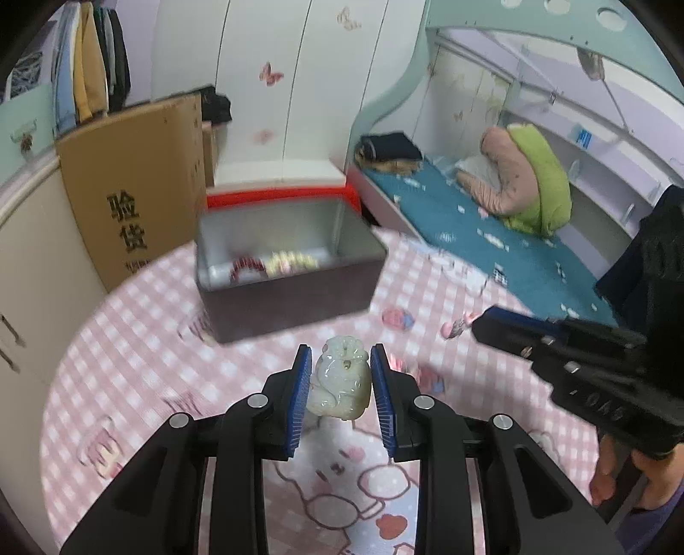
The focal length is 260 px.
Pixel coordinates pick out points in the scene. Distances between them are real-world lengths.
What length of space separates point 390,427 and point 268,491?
0.12 m

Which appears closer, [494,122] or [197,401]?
[197,401]

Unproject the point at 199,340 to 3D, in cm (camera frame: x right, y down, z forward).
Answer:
(-12.1, 4.5, 19.5)

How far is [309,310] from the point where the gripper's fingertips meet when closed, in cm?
8.5

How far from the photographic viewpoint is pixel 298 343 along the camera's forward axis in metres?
0.21

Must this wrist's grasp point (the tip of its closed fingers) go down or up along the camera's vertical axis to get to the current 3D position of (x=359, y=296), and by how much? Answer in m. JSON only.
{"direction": "up", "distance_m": 0.026}

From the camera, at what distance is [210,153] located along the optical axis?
91.0 centimetres

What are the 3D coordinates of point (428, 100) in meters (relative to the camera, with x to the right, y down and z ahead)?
(0.529, -1.162, 1.296)

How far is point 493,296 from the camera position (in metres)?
0.30

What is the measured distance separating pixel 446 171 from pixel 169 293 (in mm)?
1688

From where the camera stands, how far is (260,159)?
1317 mm

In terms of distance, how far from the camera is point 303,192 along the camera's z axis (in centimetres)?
119.1

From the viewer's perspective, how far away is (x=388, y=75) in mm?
1133

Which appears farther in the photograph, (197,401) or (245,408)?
(197,401)

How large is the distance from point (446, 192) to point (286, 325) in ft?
4.43

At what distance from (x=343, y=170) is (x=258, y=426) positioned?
5.424 ft

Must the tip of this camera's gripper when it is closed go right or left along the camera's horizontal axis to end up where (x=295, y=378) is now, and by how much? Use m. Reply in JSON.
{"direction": "left", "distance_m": 0.018}

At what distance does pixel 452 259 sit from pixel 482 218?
104.3 centimetres

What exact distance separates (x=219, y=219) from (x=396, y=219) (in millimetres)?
967

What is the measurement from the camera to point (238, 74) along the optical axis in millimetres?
914

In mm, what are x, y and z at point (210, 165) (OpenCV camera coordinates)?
(-573, -520, 952)

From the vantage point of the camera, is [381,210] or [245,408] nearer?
[245,408]

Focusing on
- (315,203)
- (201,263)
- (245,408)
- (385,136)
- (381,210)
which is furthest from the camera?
(385,136)

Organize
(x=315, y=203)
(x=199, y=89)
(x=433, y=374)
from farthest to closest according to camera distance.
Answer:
(x=199, y=89)
(x=315, y=203)
(x=433, y=374)

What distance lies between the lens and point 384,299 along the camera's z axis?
263mm

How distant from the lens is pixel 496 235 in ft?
3.54

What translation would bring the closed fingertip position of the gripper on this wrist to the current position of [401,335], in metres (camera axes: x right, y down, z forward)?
(0.053, 0.010, 0.105)
